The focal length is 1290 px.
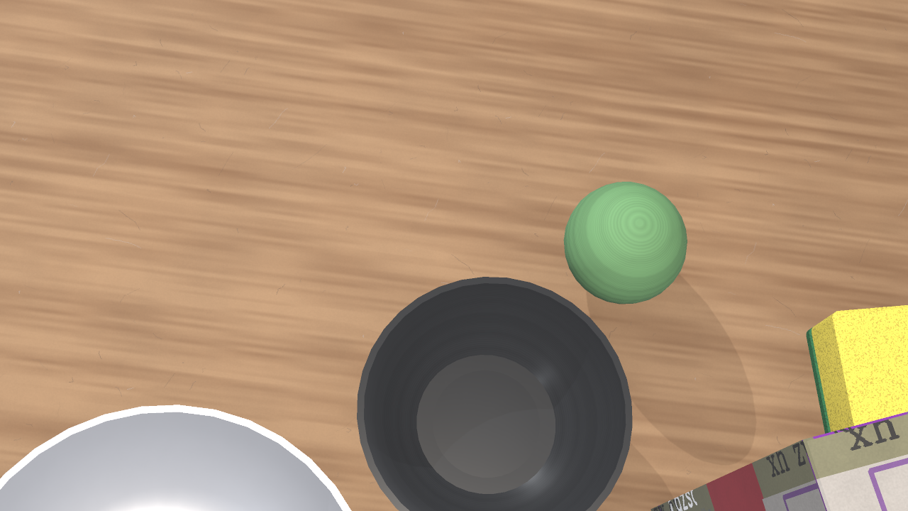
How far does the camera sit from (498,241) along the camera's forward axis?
0.62m

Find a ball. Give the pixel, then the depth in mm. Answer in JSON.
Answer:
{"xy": [625, 243], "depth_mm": 573}

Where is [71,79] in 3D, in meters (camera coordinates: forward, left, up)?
(0.627, 0.185, 0.085)

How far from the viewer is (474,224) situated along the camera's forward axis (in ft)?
2.05

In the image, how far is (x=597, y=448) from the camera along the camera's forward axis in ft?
1.90

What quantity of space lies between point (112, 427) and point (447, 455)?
0.486 ft

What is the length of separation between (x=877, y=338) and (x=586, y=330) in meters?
0.13

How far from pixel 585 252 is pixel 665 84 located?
12.6cm

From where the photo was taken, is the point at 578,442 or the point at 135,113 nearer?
the point at 578,442

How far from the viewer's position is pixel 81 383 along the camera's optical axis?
583mm

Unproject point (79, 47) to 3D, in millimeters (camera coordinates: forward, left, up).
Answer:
(632, 183, 101)

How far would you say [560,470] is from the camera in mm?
585

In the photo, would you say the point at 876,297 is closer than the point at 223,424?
No

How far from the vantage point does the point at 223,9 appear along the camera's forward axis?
2.120 feet

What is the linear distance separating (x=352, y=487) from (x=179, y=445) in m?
0.08

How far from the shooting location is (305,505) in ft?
1.82

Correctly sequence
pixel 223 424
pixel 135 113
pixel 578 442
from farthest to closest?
pixel 135 113
pixel 578 442
pixel 223 424

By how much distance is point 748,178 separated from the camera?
649mm
